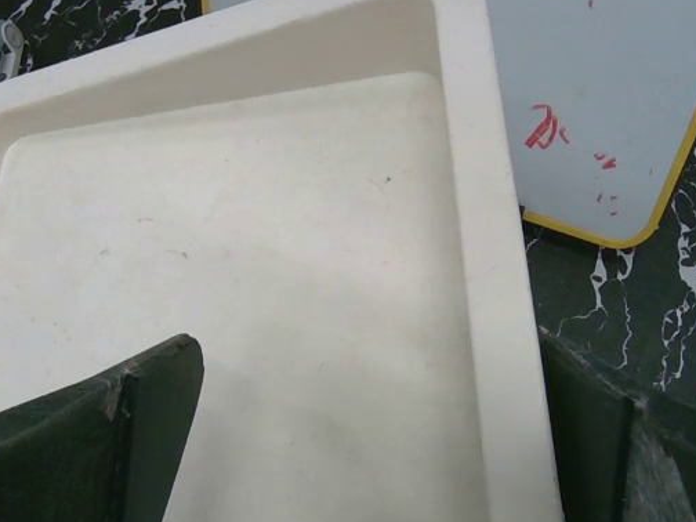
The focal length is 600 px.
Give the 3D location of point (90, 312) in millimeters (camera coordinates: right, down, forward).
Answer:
(-80, 16, 193)

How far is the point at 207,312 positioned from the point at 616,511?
12.3 centimetres

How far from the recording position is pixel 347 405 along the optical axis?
0.154 metres

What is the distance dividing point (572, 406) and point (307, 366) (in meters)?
0.072

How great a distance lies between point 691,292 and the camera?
0.382 metres

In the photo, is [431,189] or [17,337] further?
[17,337]

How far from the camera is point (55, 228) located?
21.0 centimetres

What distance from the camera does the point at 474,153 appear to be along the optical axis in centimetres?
13.5

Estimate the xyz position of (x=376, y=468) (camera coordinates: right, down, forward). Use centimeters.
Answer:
(0.7, 5.1, 14.6)

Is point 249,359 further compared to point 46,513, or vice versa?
point 249,359

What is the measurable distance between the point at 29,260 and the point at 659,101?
318mm

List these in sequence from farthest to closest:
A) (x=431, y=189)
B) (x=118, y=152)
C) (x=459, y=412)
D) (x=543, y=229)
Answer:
(x=543, y=229)
(x=118, y=152)
(x=431, y=189)
(x=459, y=412)

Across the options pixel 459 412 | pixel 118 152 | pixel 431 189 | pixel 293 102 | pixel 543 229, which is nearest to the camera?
pixel 459 412

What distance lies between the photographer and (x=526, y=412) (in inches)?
4.45

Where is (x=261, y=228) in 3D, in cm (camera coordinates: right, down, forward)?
(-2.5, -0.9, 17.9)

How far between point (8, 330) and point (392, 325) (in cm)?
13.1

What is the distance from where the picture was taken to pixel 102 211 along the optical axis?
205 millimetres

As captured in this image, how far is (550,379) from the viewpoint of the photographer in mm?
132

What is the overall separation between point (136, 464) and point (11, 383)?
0.103m

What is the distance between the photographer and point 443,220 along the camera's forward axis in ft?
0.520

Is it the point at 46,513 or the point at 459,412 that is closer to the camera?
the point at 46,513

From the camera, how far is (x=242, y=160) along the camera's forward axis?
190mm

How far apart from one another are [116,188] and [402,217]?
0.333ft
